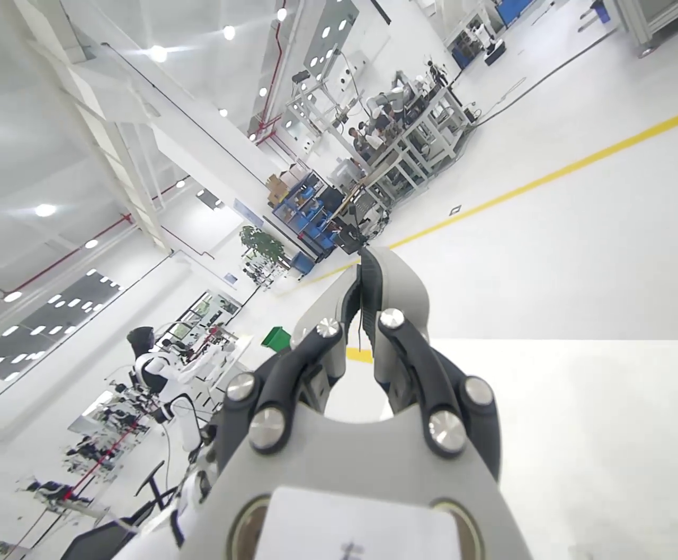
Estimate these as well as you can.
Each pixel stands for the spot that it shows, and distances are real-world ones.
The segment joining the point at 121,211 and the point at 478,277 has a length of one thousand seventy-three centimetres.
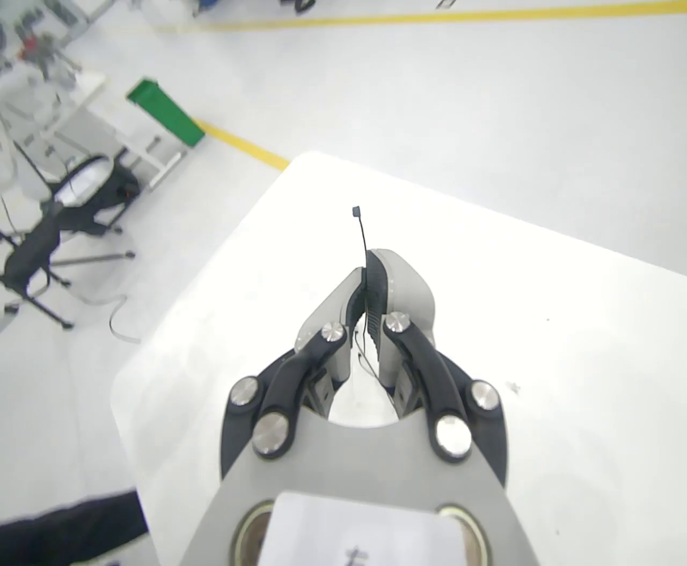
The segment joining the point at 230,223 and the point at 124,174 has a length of one hundred thirty-three centimetres.
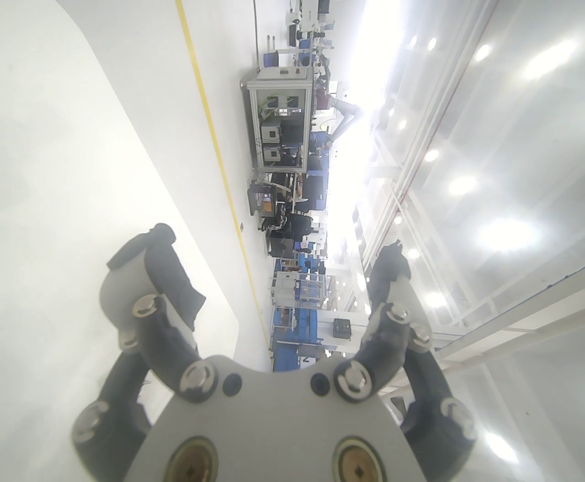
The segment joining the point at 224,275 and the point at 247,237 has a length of ninety-seven centimetres.
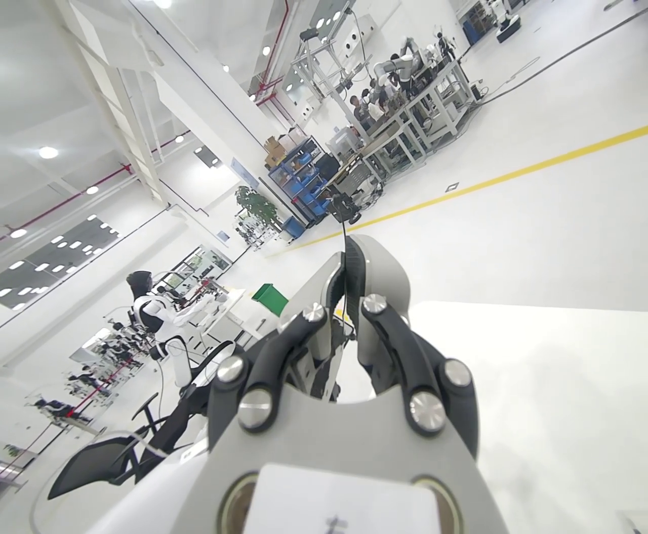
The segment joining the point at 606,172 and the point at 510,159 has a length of eighty-two centimetres.
